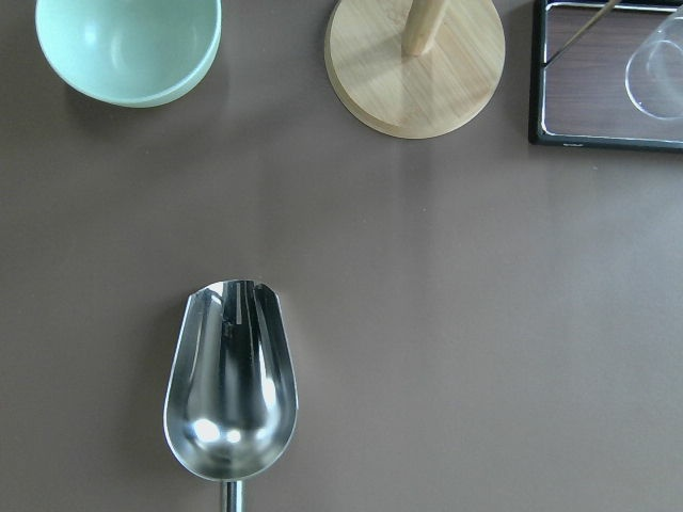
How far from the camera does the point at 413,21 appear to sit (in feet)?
1.171

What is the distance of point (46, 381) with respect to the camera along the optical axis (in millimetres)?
395

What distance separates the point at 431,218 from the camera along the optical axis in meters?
0.404

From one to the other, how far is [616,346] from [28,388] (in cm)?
47.5

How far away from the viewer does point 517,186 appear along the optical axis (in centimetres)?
40.6

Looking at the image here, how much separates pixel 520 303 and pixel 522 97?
0.558 feet

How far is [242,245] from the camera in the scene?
0.402 metres

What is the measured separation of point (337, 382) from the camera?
0.397 metres

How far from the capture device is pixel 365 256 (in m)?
0.402

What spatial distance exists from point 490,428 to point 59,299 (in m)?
0.363

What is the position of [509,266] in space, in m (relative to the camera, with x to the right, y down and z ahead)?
(0.136, 0.010, 0.403)

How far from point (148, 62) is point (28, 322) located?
0.232 metres

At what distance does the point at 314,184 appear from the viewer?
15.94 inches

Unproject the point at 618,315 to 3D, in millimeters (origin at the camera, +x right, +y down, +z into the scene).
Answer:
(224, 50, 401)

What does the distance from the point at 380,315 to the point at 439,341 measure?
0.171 feet

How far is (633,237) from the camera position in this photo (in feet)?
1.327

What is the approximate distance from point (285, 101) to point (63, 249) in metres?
0.217

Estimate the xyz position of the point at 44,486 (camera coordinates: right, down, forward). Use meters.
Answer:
(-0.237, 0.185, 0.390)
